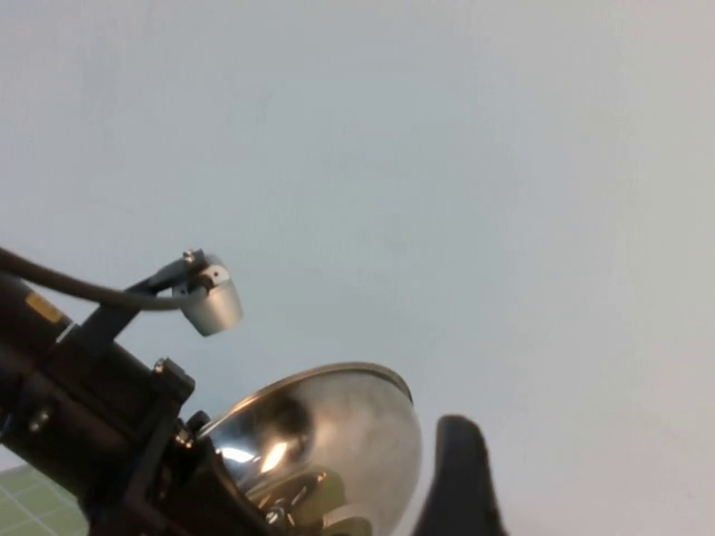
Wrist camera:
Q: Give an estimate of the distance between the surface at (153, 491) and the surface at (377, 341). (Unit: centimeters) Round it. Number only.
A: 28
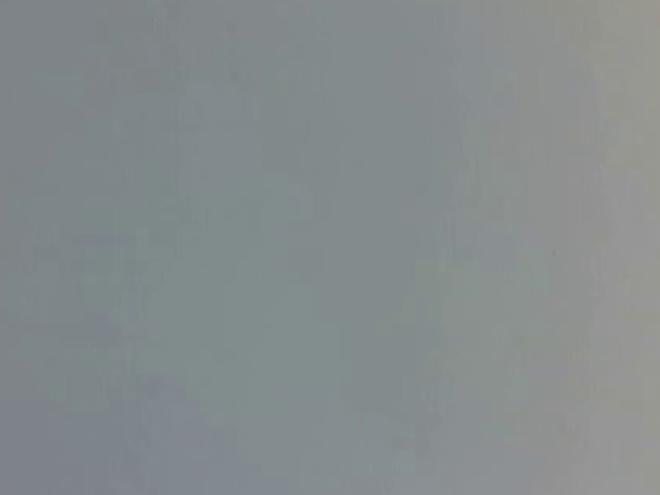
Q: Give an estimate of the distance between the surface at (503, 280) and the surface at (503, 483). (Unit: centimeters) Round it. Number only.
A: 9
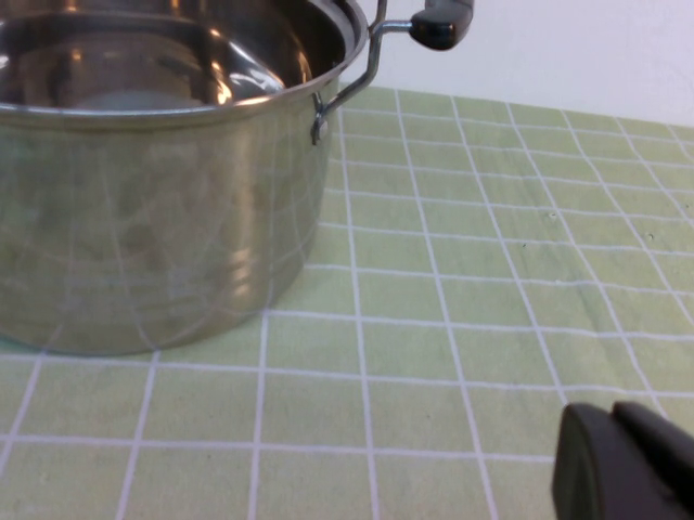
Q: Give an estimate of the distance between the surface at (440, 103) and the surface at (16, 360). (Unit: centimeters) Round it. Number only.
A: 37
